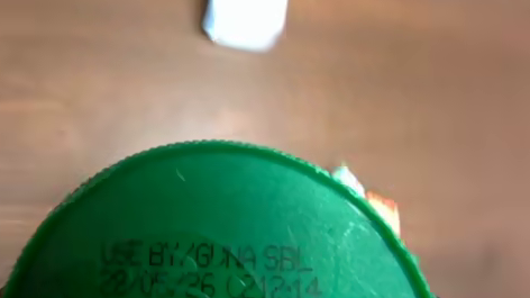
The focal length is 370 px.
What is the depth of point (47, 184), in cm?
40.6
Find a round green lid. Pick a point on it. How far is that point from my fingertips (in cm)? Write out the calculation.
Where the fingertips would meet: at (212, 265), depth ≈ 9.5 cm
Round green lid: at (212, 242), depth ≈ 5.8 cm
Ahead = object depth - fingertip depth = 5.8 - 9.5 = -3.7 cm
Right of the fingertips ≈ 0.0 cm
Down from the fingertips ≈ -1.7 cm
Total distance = √(ahead² + right² + down²) = √((-3.7)² + 0.0² + (-1.7)²) = 4.1 cm
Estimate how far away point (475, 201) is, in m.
0.553
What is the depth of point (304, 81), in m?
0.524
